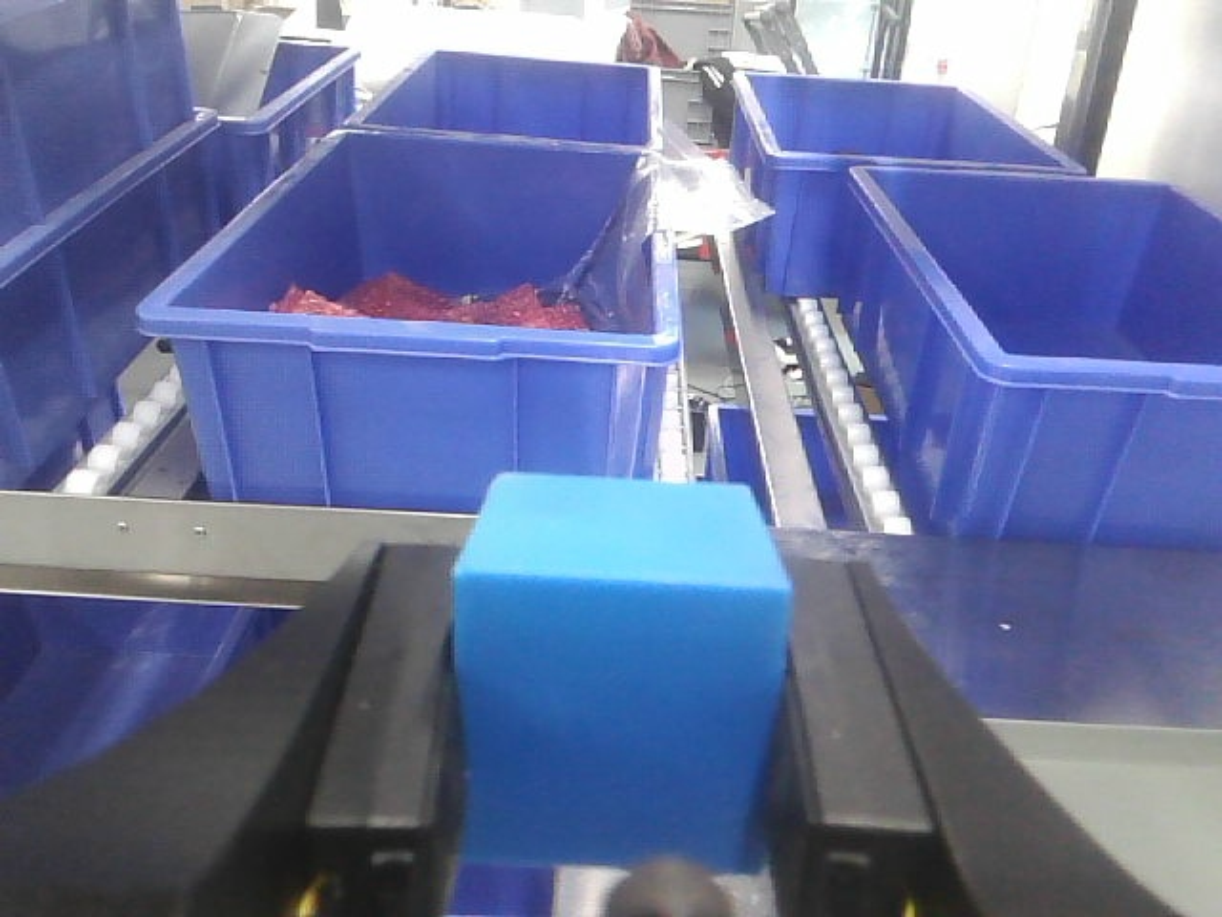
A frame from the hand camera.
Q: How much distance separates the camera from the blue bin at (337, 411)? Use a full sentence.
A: The blue bin at (337, 411) appears at a camera distance of 64.5 centimetres.
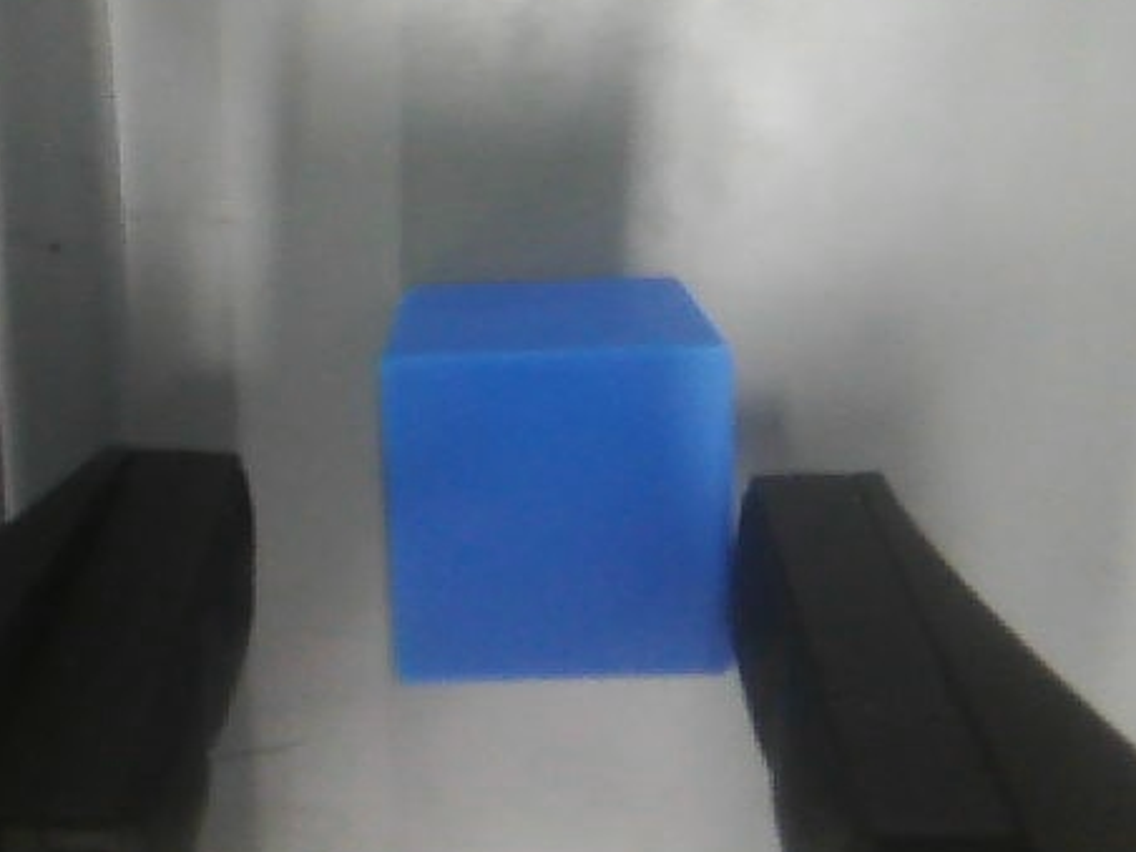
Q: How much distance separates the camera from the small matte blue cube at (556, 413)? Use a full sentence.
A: The small matte blue cube at (556, 413) appears at a camera distance of 11.9 centimetres.
